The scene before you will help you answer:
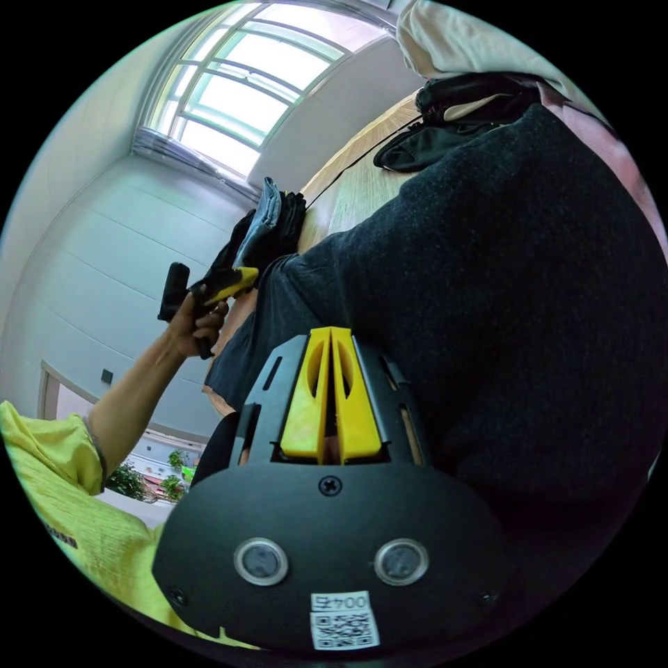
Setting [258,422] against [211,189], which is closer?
[258,422]

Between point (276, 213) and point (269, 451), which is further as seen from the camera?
point (276, 213)

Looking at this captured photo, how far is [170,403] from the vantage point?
1.168m

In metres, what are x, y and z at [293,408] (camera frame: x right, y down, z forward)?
(-0.016, 0.026, 0.073)

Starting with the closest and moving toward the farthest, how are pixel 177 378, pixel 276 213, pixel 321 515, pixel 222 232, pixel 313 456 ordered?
pixel 321 515, pixel 313 456, pixel 276 213, pixel 177 378, pixel 222 232

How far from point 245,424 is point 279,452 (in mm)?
17

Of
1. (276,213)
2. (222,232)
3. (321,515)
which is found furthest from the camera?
(222,232)

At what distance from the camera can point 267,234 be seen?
1.487ft

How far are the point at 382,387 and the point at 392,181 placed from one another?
1.117ft

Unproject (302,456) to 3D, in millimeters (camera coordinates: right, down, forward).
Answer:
(-11, 40, 59)

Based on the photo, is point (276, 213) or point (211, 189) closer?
point (276, 213)

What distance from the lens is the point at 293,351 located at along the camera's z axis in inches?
3.89

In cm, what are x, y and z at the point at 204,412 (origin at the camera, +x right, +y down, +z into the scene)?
(-110.0, 60.4, 134.3)

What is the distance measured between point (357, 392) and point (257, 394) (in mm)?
42

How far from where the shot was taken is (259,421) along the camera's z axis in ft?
0.219

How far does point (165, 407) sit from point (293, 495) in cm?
179.0

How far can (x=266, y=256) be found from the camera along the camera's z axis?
1.683 ft

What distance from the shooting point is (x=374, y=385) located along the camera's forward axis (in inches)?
3.20

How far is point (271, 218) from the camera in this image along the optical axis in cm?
46.2

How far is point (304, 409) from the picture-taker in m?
0.072

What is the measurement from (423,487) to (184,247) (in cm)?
219.7

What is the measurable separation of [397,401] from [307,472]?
0.044 metres

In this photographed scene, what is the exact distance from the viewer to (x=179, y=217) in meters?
1.336
